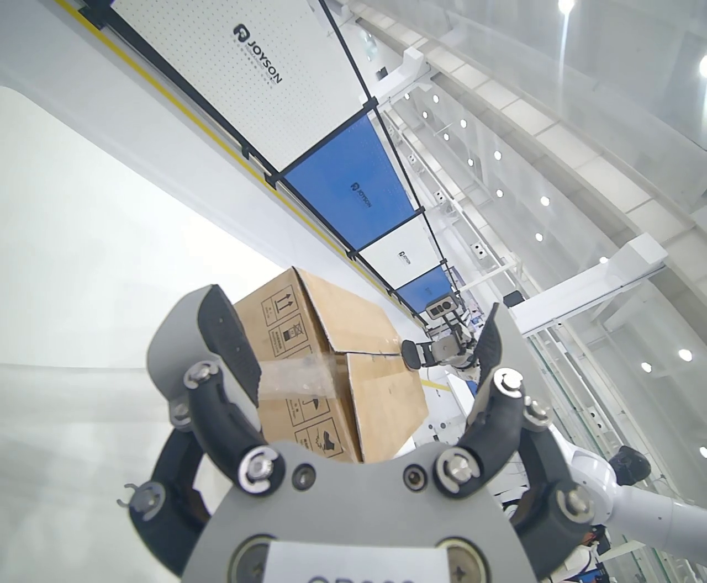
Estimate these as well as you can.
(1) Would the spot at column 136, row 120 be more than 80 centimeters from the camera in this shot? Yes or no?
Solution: Yes
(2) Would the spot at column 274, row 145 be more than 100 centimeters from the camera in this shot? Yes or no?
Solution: Yes
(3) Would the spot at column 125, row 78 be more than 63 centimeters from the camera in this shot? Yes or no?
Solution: Yes
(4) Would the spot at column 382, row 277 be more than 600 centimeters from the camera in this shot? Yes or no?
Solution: No
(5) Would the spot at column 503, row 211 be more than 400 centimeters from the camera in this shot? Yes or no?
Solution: Yes
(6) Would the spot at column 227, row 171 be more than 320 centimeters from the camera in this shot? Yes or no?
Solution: No
